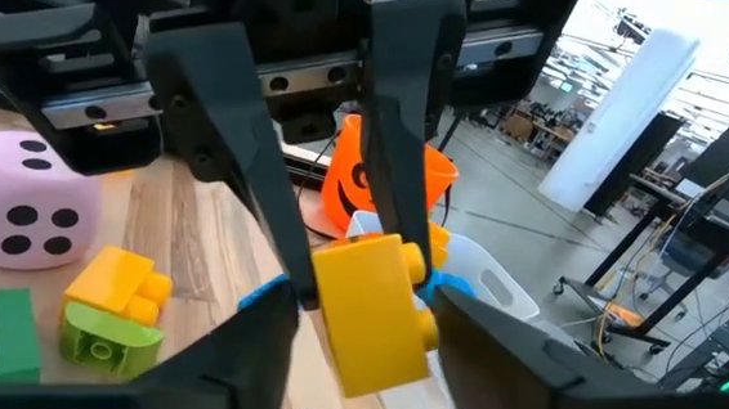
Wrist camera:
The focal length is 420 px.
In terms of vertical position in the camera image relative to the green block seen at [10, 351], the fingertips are further up.
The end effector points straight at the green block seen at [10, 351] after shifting 0.181 meters left and 0.086 meters down.
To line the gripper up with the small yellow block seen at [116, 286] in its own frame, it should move 0.157 meters left and 0.084 meters down.
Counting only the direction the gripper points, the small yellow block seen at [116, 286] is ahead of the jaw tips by 0.164 meters.
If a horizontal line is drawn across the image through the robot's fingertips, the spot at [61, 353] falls below it.
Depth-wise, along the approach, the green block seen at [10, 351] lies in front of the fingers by 0.091 meters.
